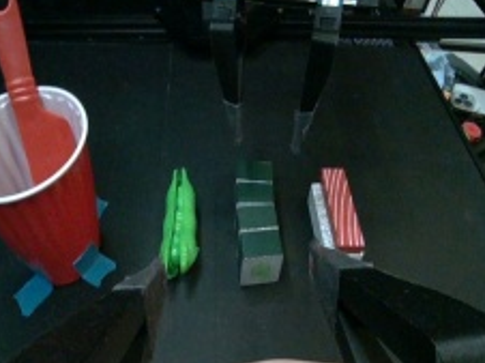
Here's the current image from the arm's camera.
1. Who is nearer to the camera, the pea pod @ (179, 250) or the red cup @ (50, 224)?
Should be the red cup.
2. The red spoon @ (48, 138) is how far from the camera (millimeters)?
The red spoon @ (48, 138) sits about 312 millimeters away.
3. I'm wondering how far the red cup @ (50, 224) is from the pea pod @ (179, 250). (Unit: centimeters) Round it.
~12 centimeters
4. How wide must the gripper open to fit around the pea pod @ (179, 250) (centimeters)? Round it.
roughly 3 centimeters
